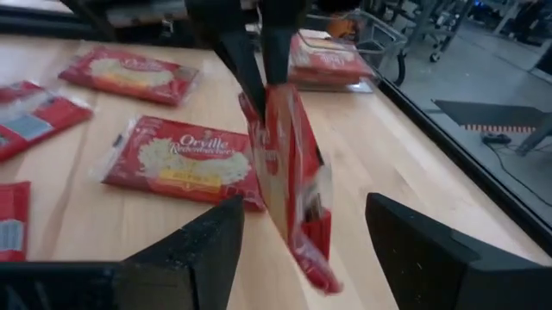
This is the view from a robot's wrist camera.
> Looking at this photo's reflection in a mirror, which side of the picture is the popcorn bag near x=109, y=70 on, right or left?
right
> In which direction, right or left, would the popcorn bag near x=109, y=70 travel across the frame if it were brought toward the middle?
right
